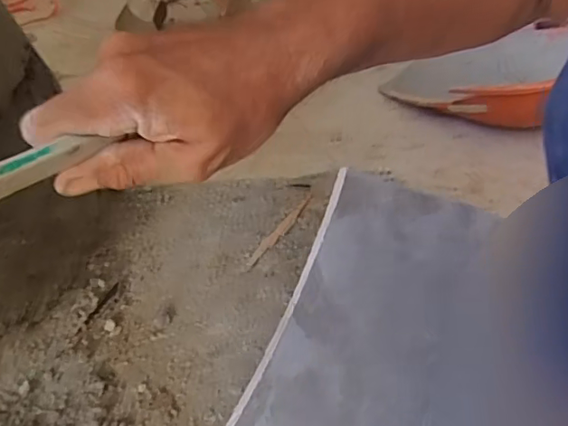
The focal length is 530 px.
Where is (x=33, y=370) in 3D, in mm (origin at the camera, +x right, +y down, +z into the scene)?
(-216, 135, 447)

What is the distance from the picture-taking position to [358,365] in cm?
40.4

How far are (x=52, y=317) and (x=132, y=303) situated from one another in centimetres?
7.2

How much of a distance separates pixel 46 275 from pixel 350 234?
26.0cm

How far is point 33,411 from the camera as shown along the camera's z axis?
0.43m

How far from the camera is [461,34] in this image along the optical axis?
0.33 m

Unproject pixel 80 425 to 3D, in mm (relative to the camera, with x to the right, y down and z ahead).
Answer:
(-162, 169, 419)

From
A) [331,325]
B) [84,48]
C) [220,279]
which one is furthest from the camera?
[84,48]

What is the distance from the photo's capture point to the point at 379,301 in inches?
16.89

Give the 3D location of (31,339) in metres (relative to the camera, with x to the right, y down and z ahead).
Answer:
(-0.222, 0.111, 0.454)

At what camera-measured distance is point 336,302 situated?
0.40m

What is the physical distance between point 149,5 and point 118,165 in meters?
1.24

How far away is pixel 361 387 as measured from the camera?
0.40 meters

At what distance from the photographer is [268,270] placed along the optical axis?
504 millimetres

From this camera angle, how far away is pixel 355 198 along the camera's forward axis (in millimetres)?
425

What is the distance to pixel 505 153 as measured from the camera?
104.8cm

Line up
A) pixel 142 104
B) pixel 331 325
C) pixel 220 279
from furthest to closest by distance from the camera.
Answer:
pixel 220 279 → pixel 331 325 → pixel 142 104

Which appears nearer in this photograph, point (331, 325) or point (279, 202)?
point (331, 325)

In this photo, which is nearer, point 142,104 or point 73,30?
point 142,104

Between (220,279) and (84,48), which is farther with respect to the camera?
(84,48)

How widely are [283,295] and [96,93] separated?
30.5 centimetres

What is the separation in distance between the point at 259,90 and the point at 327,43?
46 mm

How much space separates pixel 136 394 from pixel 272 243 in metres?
0.18
